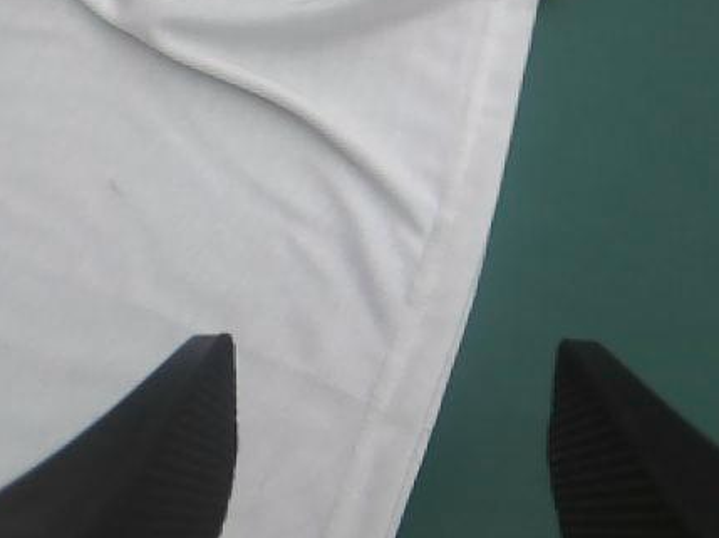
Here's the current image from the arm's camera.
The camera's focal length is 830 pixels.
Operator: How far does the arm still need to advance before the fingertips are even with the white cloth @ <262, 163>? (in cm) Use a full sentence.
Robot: In the pointing direction, the distance still to close between the jaws and the white cloth @ <262, 163> is 20.6 centimeters.
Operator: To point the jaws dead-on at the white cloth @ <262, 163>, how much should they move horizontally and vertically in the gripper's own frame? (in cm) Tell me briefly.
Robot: Move 5.1 centimeters to the left and 3.7 centimeters down.
